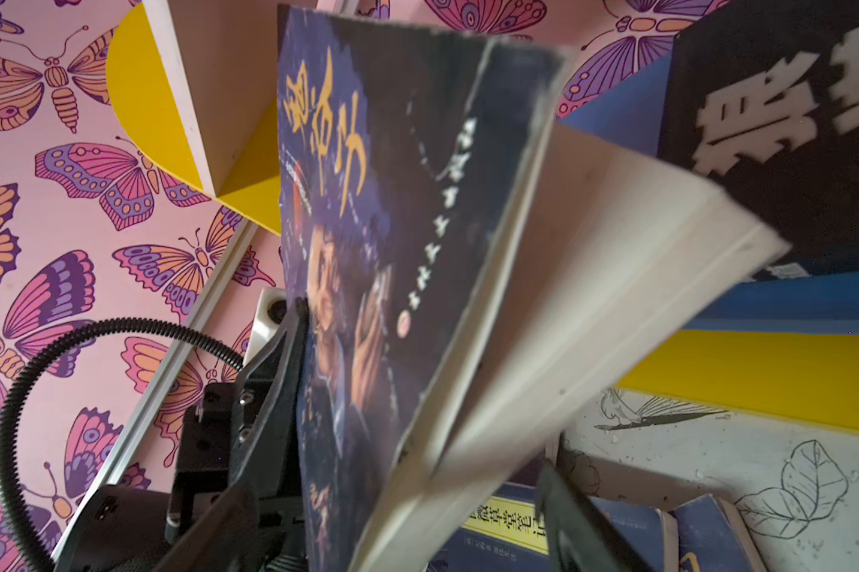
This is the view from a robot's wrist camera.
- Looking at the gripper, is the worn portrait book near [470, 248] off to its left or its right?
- Right for the worn portrait book near [470, 248].
